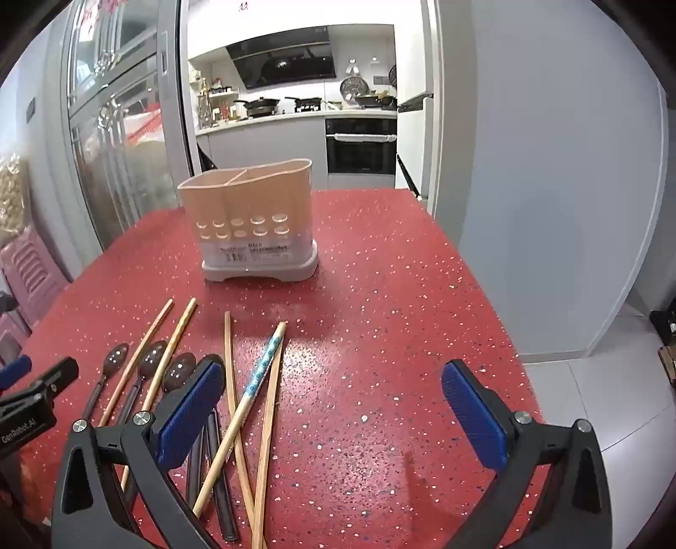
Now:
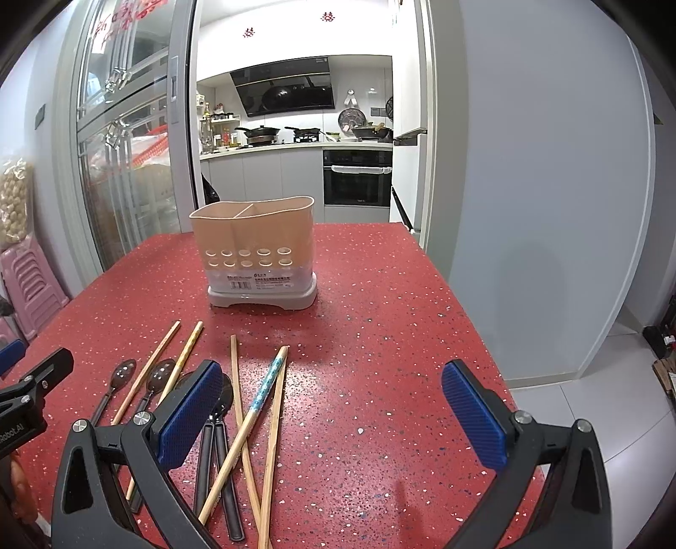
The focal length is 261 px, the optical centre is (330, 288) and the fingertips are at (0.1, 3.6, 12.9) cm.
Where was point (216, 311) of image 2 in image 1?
[210, 286]
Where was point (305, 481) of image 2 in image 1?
[303, 475]
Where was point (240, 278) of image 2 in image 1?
[234, 250]
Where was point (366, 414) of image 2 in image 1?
[371, 398]
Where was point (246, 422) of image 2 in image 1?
[239, 410]
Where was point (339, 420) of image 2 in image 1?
[341, 406]
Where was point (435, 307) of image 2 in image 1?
[446, 277]
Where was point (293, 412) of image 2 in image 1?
[290, 397]
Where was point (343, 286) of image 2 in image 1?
[347, 254]
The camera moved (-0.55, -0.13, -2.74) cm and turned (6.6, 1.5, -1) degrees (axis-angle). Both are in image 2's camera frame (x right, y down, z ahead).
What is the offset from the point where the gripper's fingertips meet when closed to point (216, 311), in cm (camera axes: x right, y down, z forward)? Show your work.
Same point in image 1: (210, 286)
Lens distortion: small
With the camera's turn undone = (210, 286) rotated by (-6.6, -1.5, 1) degrees = (201, 314)
Disparity in x = 201 - 216 = -15 px
Pixels from centre = 201 - 330 = -129 px
Depth = (focal length * move right - pixels from centre * move ahead) / disparity = (261 * (-0.55) - (-129) * (-2.74)) / (-15) = (-143.55 - 353.46) / (-15) = -497.01 / (-15) = 33.1 cm
Right of the camera ~ -15.7 cm
Down from the camera ~ 3.1 cm
Offset = (right, down, depth) - fingertips = (-15.7, 3.1, 33.1) - (0.1, 3.6, 12.9) = (-15.8, -0.5, 20.2) cm
Is that point where the fingertips would close? no
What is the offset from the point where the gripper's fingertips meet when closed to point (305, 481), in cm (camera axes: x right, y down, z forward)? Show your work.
Same point in image 1: (303, 475)
Lens distortion: too large to triangulate
Depth by eye ~ 15.3 cm
Right of the camera ~ -1.9 cm
Down from the camera ~ 14.2 cm
Offset = (right, down, depth) - fingertips = (-1.9, 14.2, 15.3) - (0.1, 3.6, 12.9) = (-2.0, 10.6, 2.4) cm
Is that point where the fingertips would close? no
